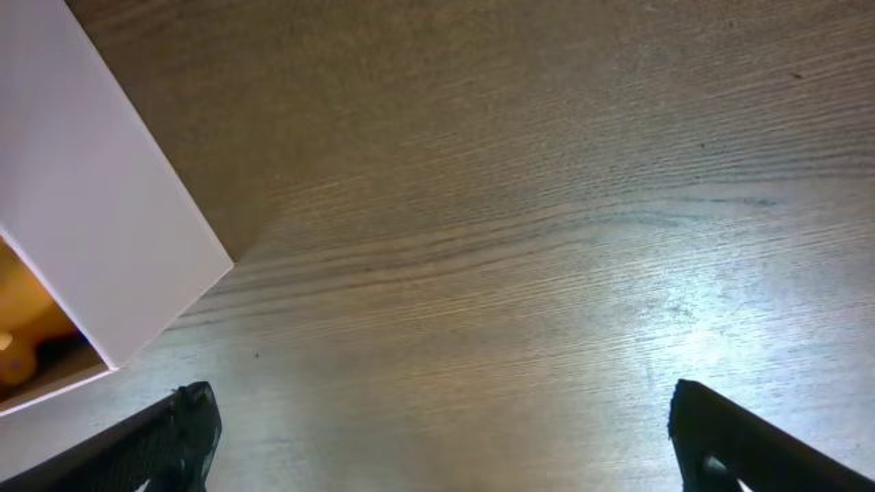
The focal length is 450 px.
1. Should the TCP slide left or right to align with the orange toy?
left
